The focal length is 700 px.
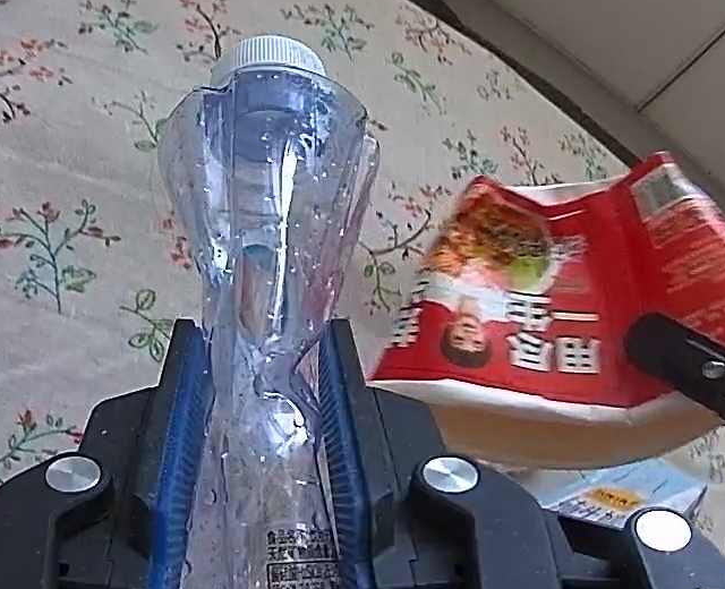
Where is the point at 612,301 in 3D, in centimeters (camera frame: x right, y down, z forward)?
(8.4, 0.5, 22.5)

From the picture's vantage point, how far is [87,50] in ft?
0.922

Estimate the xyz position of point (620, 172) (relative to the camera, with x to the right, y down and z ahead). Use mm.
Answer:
(189, -81, 479)

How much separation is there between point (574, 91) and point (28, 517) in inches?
42.92

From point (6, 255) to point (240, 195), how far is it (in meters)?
0.141

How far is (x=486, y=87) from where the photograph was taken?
1.373 ft

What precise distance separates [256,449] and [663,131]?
1.114 metres

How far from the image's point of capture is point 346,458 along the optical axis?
0.090 meters

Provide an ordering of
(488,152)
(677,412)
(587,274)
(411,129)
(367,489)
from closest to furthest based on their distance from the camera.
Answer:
(367,489) < (677,412) < (587,274) < (411,129) < (488,152)

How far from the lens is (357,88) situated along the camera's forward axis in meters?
0.356

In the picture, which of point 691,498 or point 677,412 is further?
point 691,498

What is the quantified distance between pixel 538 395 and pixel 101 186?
6.98 inches

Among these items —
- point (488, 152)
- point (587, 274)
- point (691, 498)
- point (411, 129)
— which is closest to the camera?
point (587, 274)

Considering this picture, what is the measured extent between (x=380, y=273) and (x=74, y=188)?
0.135 m

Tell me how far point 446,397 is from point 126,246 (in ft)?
0.441

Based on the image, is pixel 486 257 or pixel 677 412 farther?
pixel 486 257

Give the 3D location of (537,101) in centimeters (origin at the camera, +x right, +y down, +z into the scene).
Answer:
(12.0, -12.6, 45.0)

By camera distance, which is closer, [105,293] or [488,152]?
[105,293]

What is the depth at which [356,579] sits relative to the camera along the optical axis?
0.076 metres

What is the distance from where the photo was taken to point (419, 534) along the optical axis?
0.080 m

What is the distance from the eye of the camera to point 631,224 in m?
0.234

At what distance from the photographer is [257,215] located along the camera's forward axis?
4.96 inches

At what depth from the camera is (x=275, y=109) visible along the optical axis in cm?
14.2
